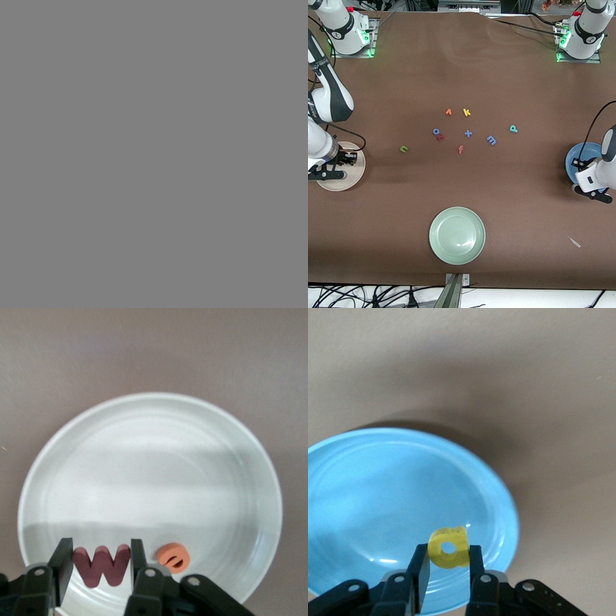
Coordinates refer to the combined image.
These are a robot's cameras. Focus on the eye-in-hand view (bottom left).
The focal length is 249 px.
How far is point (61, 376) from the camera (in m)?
0.188
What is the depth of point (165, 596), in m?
0.105
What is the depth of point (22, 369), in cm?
18.6
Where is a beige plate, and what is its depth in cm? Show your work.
Pixel: (168, 469)
Opposite edges: (31, 467), (281, 511)
Span in the image = √((281 − 31)² + (511 − 467)²) = 254 px
Actual span ≈ 18.9 cm
Distance = focal length × actual span / span in the image = 249 × 18.9 / 254 = 18.5 cm
